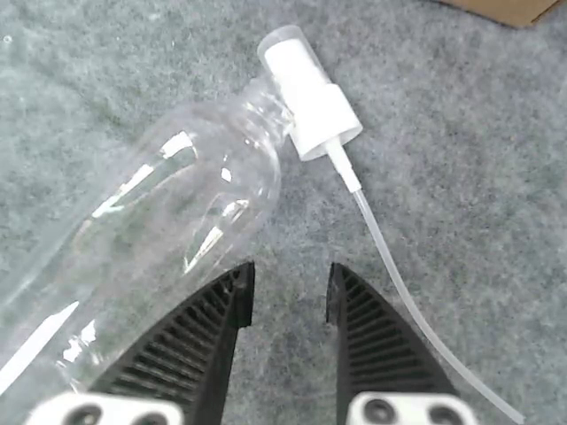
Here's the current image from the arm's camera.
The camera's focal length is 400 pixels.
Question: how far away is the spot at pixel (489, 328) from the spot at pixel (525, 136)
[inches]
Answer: Approximately 2.9 inches.

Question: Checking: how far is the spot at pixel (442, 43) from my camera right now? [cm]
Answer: It's 15.3 centimetres away.

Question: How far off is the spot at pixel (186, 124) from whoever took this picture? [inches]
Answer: I'd say 5.5 inches.

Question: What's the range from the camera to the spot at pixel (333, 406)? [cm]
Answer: It's about 13.6 centimetres away.

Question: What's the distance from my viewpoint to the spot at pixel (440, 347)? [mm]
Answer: Maybe 142 millimetres.

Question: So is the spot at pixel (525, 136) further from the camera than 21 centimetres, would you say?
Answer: No

